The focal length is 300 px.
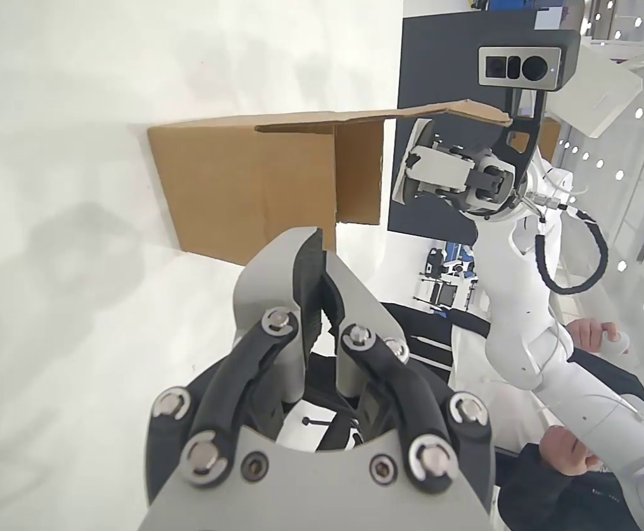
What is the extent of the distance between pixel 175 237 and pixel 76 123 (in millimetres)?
83

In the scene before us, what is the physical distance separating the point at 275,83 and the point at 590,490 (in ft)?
3.328

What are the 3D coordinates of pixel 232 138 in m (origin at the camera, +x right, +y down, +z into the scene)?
(-0.044, -0.062, 0.144)

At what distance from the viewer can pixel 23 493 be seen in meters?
0.143

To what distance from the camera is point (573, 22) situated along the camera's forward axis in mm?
5157

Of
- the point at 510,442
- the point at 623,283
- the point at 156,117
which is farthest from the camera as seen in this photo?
the point at 623,283

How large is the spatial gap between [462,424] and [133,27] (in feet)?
0.738

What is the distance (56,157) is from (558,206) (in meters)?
0.369

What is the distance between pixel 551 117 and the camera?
95.8 centimetres

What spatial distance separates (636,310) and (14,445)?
738.6cm

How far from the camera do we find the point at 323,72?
31.4 centimetres

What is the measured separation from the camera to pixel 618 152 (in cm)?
582.9

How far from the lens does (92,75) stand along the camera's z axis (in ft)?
0.450

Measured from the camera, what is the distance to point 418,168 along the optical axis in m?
0.192

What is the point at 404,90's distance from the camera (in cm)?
100.2

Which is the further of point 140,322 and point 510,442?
point 510,442

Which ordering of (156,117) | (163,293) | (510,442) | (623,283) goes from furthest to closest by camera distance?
(623,283), (510,442), (163,293), (156,117)

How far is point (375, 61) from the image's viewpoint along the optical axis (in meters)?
0.419

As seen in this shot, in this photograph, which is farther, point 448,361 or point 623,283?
point 623,283

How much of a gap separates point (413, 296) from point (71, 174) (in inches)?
247.13

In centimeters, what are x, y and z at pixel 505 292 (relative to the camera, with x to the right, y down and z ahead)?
(25.6, 3.7, 42.2)

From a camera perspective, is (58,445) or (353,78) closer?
(58,445)

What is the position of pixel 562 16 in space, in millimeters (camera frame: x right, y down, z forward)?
(4561, -4701, 5163)
